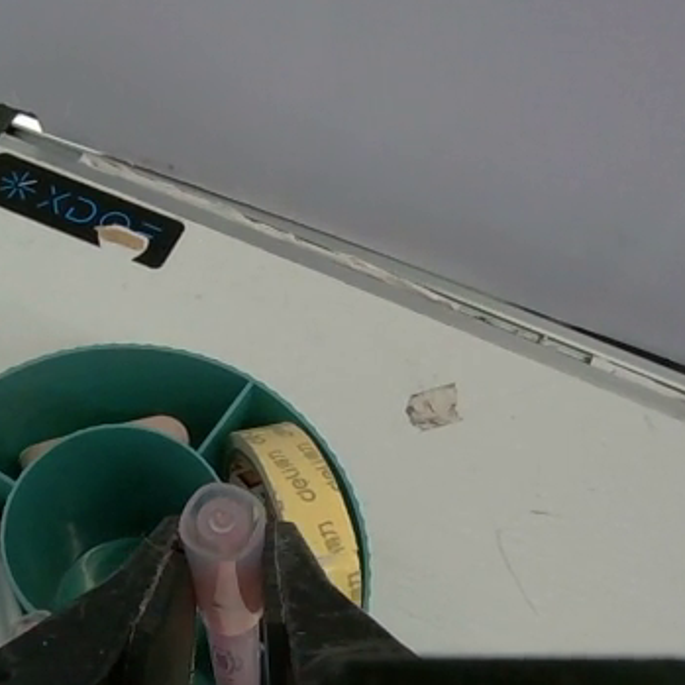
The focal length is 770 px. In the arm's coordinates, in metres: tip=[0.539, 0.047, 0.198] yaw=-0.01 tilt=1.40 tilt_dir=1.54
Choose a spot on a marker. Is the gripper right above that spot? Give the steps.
Marker: at (222, 517)
Where the gripper would land: (230, 537)
Gap right in the image ~ -0.003 m
Gap up in the image ~ -0.004 m
Image right, in the arm's axes = (cos(yaw), sin(yaw)) = (cos(-0.01), sin(-0.01)) = (1.000, -0.010)
Image up, in the arm's axes = (-sin(yaw), cos(yaw)) = (0.010, 1.000)
Move = gap right * image right + gap up * image up = -0.003 * (1.000, -0.010) + (-0.004) * (0.010, 1.000) = (-0.003, -0.004) m
Goal = tip + move = (0.539, 0.047) + (-0.003, -0.004) = (0.536, 0.043) m
Length of the move = sqrt((-0.003)**2 + (-0.004)**2) = 0.005 m
Lined up (within 0.02 m)? 0.005 < 0.02, so yes
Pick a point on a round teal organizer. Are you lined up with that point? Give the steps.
Round teal organizer: at (73, 513)
Where the gripper would land: (230, 537)
Gap right in the image ~ -0.041 m
Gap up in the image ~ 0.046 m
Image right, in the arm's axes = (cos(yaw), sin(yaw)) = (cos(-0.01), sin(-0.01)) = (1.000, -0.010)
Image up, in the arm's axes = (-sin(yaw), cos(yaw)) = (0.010, 1.000)
Move = gap right * image right + gap up * image up = -0.041 * (1.000, -0.010) + 0.046 * (0.010, 1.000) = (-0.041, 0.046) m
Goal = tip + move = (0.539, 0.047) + (-0.041, 0.046) = (0.498, 0.093) m
Length of the move = sqrt((-0.041)**2 + 0.046**2) = 0.062 m
Lined up (within 0.02 m)? 0.062 >= 0.02, so no
